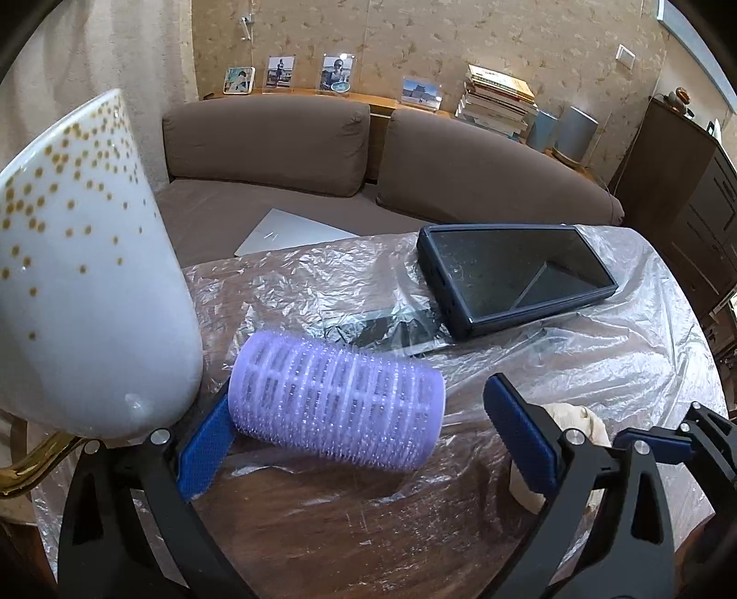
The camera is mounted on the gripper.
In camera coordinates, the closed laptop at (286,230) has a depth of 86 centimetres.
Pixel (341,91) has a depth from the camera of 87 centimetres.
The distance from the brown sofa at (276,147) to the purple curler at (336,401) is 102 centimetres.
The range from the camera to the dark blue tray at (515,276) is 15 centimetres.
